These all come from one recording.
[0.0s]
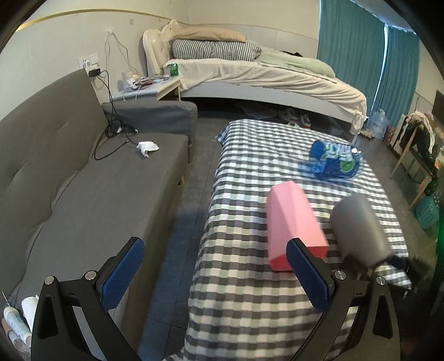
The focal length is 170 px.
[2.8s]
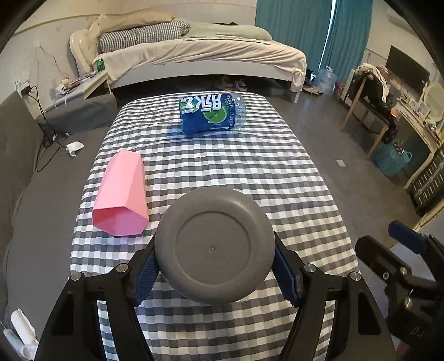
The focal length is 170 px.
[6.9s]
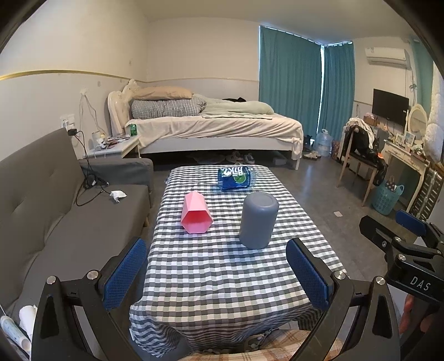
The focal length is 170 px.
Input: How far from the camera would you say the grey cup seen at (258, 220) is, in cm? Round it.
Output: approximately 30 cm
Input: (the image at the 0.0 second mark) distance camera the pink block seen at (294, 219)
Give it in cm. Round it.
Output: approximately 16 cm
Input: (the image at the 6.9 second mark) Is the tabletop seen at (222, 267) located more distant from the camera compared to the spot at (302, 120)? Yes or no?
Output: no
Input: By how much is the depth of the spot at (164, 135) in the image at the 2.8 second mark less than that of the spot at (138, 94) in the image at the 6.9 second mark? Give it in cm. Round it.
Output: 136 cm
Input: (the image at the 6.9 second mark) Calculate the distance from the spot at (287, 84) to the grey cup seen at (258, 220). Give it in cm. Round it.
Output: approximately 366 cm
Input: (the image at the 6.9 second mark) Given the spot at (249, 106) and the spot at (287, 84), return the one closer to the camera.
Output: the spot at (249, 106)
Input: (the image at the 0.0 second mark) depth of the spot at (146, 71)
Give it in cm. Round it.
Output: approximately 124 cm
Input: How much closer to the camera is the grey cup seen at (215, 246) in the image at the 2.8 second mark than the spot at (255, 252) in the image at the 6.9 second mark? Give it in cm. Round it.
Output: 25 cm
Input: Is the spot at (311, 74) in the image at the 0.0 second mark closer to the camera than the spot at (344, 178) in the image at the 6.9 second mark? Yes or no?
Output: yes
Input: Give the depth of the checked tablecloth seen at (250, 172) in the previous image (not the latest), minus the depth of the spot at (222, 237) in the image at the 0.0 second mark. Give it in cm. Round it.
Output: 4 cm
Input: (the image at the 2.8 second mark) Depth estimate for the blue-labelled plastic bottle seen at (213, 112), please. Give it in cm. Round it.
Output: approximately 26 cm
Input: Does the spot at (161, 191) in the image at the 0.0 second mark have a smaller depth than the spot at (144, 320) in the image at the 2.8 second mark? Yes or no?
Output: no
